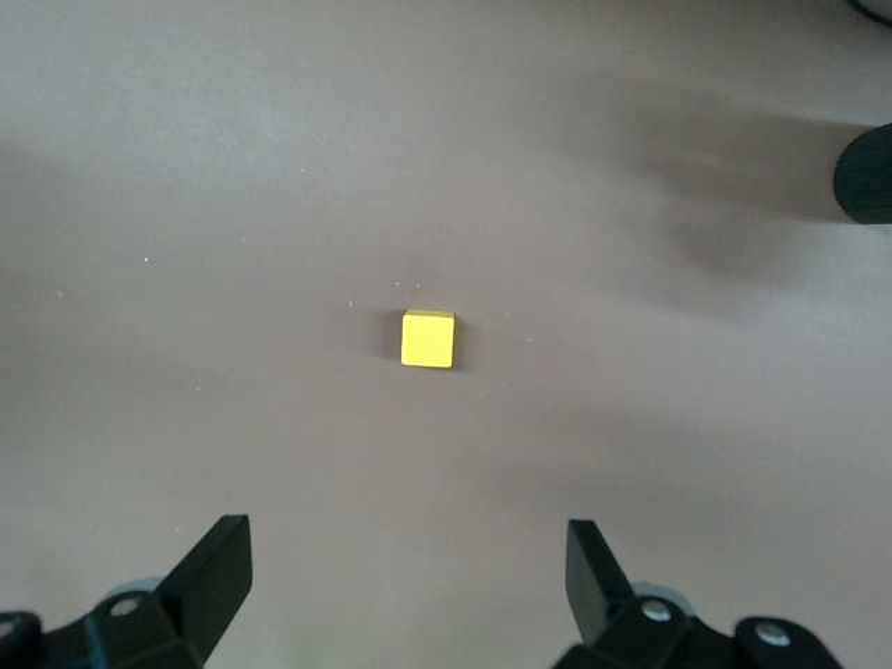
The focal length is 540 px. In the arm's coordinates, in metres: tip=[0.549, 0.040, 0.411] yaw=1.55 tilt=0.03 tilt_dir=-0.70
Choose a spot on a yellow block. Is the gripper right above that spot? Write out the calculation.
Yellow block: at (428, 331)
Spot straight below the gripper: (441, 345)
Gap right in the picture ≈ -0.012 m
Gap up in the picture ≈ 0.015 m
Picture right, in the arm's axes = (cos(yaw), sin(yaw)) = (cos(1.55), sin(1.55)) = (0.021, 1.000)
Picture up, in the arm's axes = (-sin(yaw), cos(yaw)) = (-1.000, 0.021)
Move = gap right × picture right + gap up × picture up = -0.012 × (0.021, 1.000) + 0.015 × (-1.000, 0.021) = (-0.015, -0.012) m
New position = tip + move = (0.549, 0.040) + (-0.015, -0.012) = (0.534, 0.028) m
Length of the move = √((-0.015)² + (-0.012)²) = 0.019 m
Lined up (within 0.02 m)? 0.019 < 0.02, so yes
